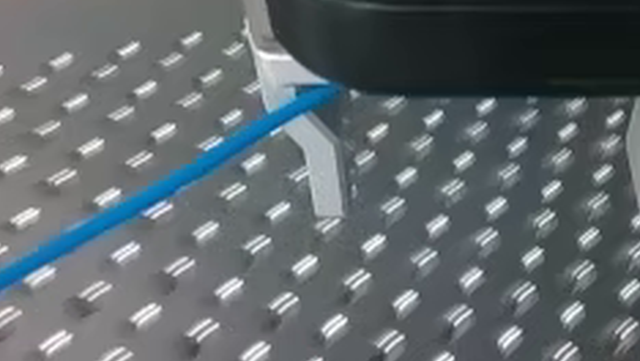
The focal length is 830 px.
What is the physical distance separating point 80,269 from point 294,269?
52mm

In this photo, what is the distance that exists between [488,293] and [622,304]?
0.04m

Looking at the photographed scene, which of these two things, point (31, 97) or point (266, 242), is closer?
point (266, 242)

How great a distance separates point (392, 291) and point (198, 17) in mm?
127

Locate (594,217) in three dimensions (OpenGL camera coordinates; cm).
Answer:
(8.2, -1.1, -24.1)

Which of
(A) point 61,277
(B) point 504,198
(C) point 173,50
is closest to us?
(A) point 61,277

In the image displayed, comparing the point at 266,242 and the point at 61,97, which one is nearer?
the point at 266,242

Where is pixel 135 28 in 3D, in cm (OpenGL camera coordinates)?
(-6.0, 5.0, -28.5)

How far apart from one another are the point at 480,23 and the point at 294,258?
14.8cm

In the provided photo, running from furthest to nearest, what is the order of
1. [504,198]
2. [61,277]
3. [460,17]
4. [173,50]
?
[173,50] > [504,198] > [61,277] > [460,17]

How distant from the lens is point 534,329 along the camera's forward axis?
8.38 inches

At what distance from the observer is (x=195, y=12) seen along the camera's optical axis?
0.29 m

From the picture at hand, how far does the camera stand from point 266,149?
0.825 ft

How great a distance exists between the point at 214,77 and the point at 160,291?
0.270 ft

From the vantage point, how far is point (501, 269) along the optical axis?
22.6cm

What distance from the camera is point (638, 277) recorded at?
0.744 ft

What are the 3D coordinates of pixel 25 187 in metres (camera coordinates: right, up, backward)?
(-0.077, -0.002, -0.235)

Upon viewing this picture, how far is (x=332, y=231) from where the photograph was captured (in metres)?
0.23

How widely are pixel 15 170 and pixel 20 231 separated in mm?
21

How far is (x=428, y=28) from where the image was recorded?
3.30 inches

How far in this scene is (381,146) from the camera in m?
0.26

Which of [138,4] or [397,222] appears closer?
[397,222]

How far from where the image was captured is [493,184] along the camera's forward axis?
0.814 feet
